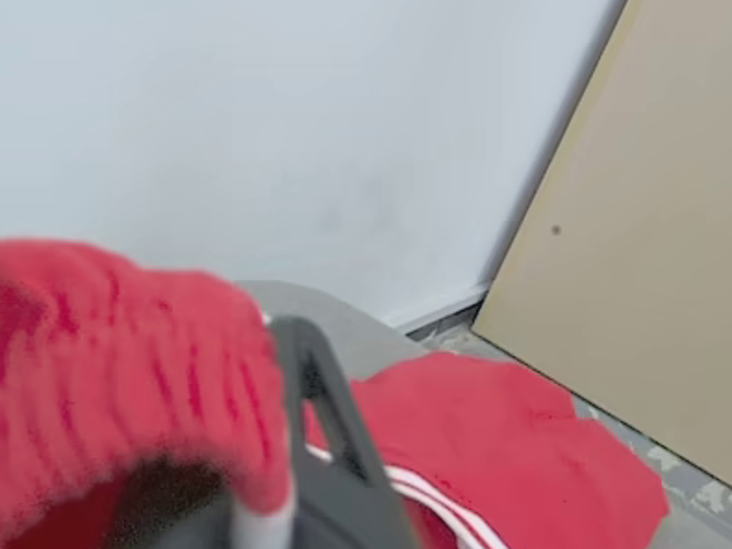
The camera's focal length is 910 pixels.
I'd like the distance from the camera to the spot at pixel (x=375, y=136). Measure in meters. Answer in JSON.
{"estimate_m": 0.94}
Which has the larger distance to the camera, the spot at pixel (x=519, y=175) or the spot at pixel (x=555, y=542)? Answer in JSON.
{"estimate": "spot at pixel (x=519, y=175)"}
Kindly provide the distance between the spot at pixel (x=73, y=178) and the spot at pixel (x=375, y=136). Measure in meters. Answer in JSON.
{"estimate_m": 0.40}
Along the optical axis, what's the offset from the spot at pixel (x=73, y=178) to the spot at pixel (x=573, y=151) (meters)? Answer in JSON.
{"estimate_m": 0.82}
Find the real distance, not the image one, between the spot at pixel (x=416, y=286) and the spot at pixel (x=555, y=542). Measure in meters. Answer in JSON.
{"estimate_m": 0.81}
Estimate the distance from the camera to the spot at pixel (x=416, y=286). Measure in meters. Answer in JSON.
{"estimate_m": 1.23}
Guess how far the spot at pixel (x=695, y=6) is from the lens. Measure in meters. Answer in JSON.
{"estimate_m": 1.31}
How far do you reckon the spot at pixel (x=519, y=175) is from the spot at pixel (x=573, y=151) (meters)? Answer in JSON.
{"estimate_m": 0.13}
